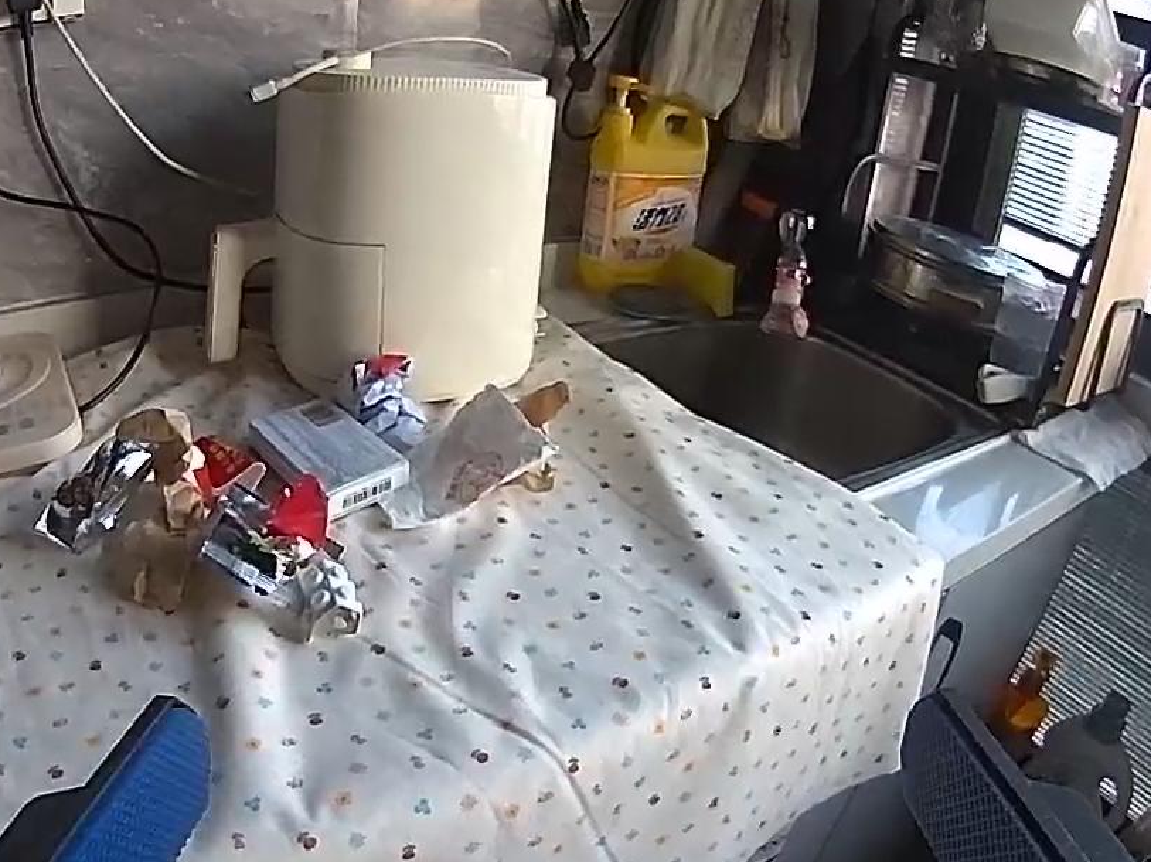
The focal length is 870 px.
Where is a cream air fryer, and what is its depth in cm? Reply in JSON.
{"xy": [412, 232], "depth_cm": 60.1}
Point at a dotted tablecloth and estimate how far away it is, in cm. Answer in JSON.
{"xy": [412, 685], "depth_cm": 41.5}
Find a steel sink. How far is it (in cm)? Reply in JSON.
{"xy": [809, 395], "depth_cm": 94.6}
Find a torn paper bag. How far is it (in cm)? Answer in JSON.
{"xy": [476, 452], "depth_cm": 56.8}
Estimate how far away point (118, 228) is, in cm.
70.0
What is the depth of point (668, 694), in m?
0.429
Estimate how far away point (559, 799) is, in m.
0.390
